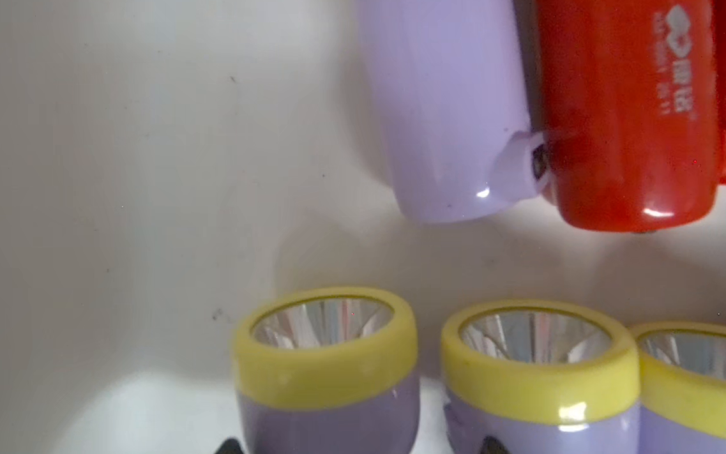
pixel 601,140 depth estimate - 9.6 centimetres
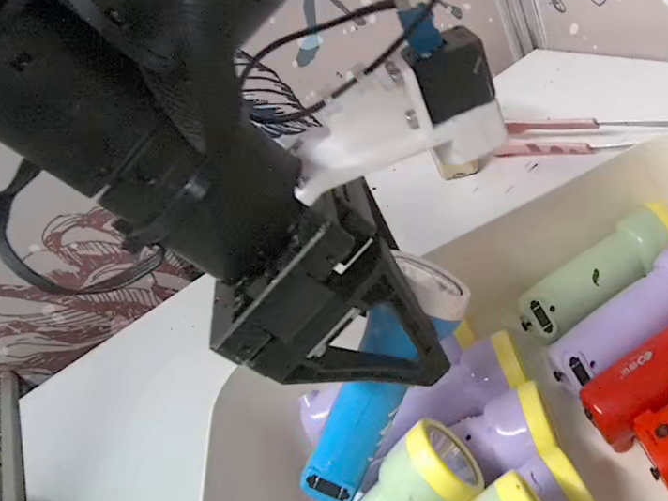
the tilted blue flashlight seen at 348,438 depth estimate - 32.5 centimetres
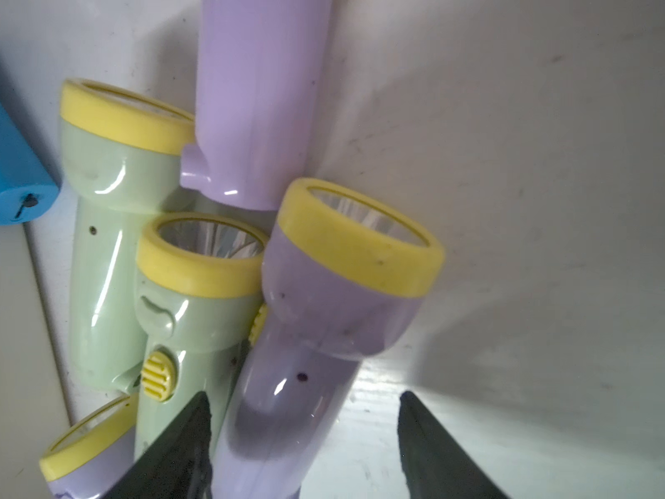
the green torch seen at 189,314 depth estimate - 8.0 centimetres
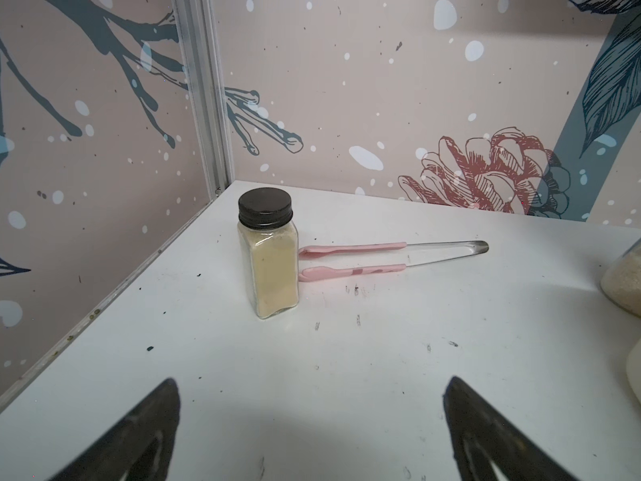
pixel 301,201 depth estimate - 43.4 centimetres
